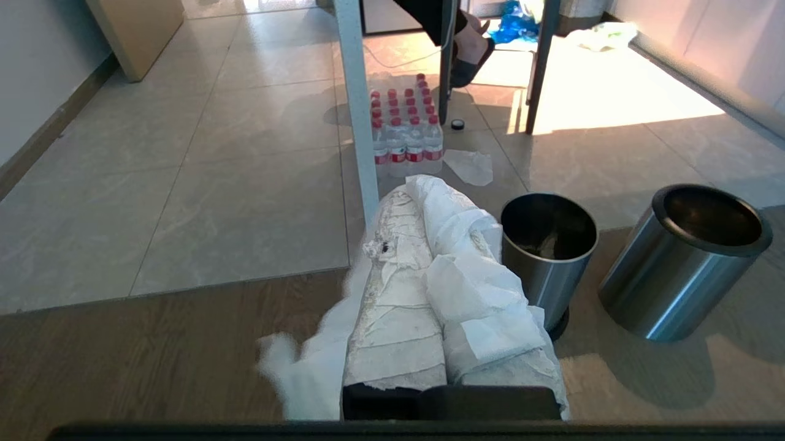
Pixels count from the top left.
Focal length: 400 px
the dark shiny cylindrical steel bin at (650, 273) estimated length ... 0.365 m
the dark shiny cylindrical steel bin at (650, 273) depth value ... 0.841 m
